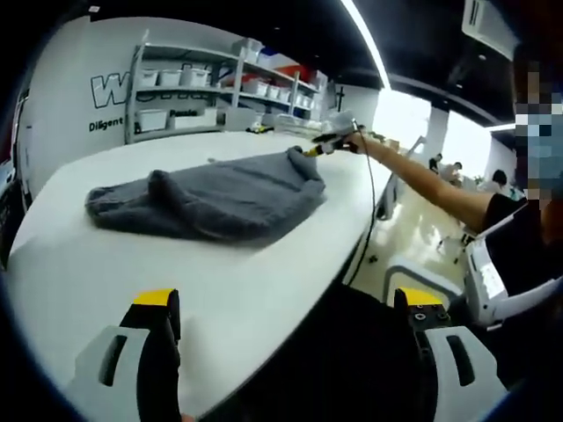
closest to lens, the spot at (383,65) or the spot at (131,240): spot at (131,240)
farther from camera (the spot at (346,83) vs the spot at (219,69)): spot at (346,83)
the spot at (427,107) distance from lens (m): 3.71
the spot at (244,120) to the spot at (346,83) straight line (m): 4.71
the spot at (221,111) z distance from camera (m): 2.66
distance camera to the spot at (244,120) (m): 2.39
